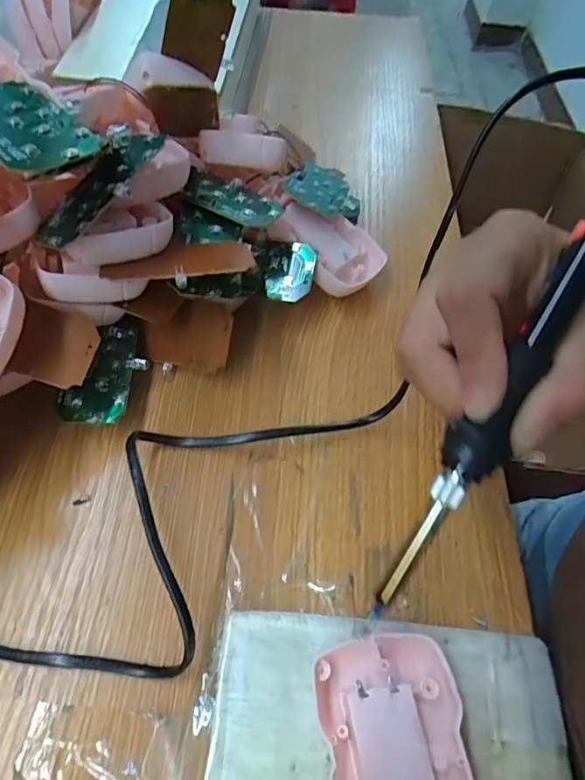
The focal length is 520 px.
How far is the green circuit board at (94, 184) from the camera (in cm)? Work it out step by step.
Edge pixels: (145, 133), (42, 244)
Actual size: about 7.1 cm
Size in pixels = sqrt((145 - 42)^2 + (244 - 133)^2) = 151 px
Distance = focal length * actual size / size in pixels = 520 * 7.1 / 151 = 24.5 cm
